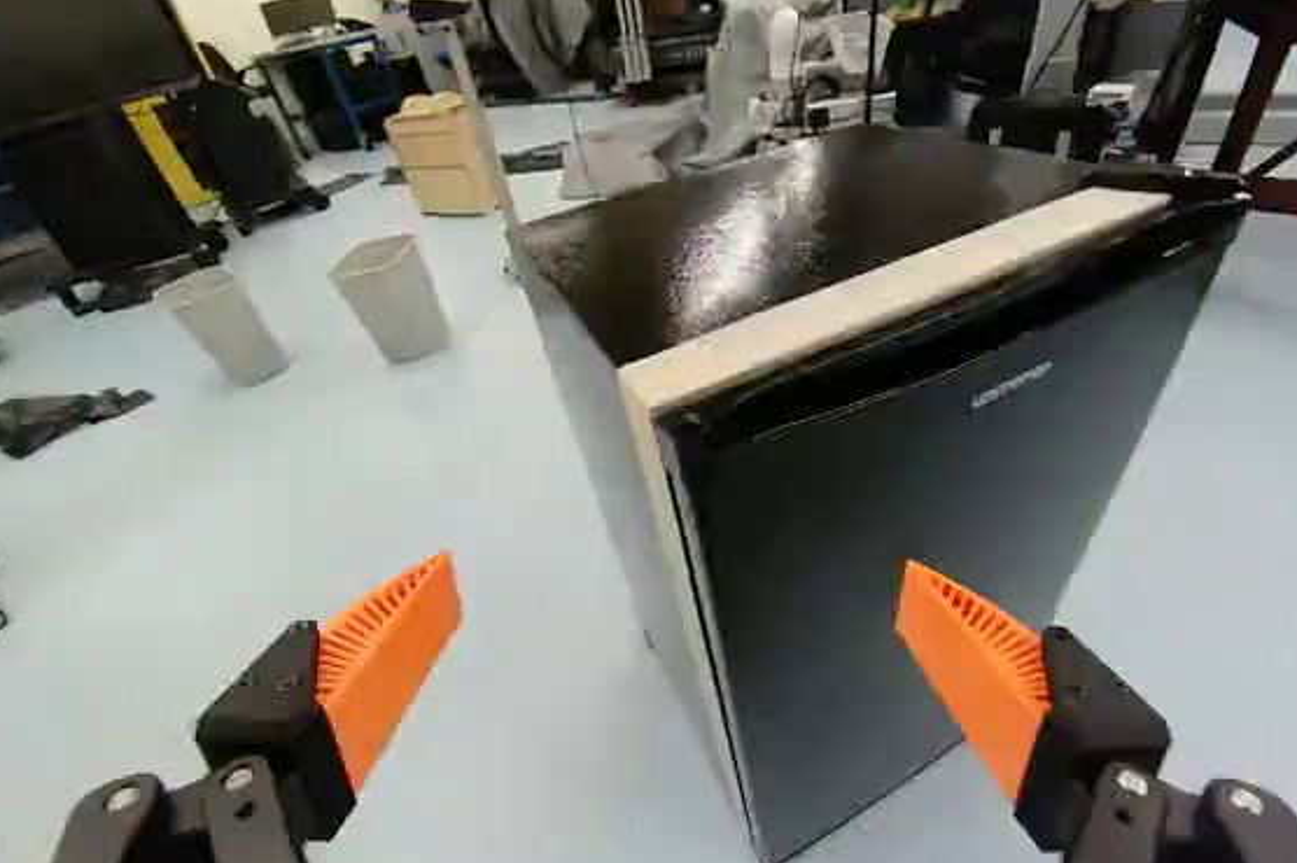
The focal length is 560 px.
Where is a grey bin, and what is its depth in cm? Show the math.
Pixel: (386, 283)
Edge pixels: (356, 315), (431, 283)
Apparent span = sqrt((431 - 356)**2 + (315 - 283)**2) = 82 px
Physical span ~ 27.7 cm
Distance = focal length * physical span / apparent span = 560 * 27.7 / 82 = 189.2 cm
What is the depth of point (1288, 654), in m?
0.891
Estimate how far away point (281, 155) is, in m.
4.081
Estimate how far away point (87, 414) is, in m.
2.130
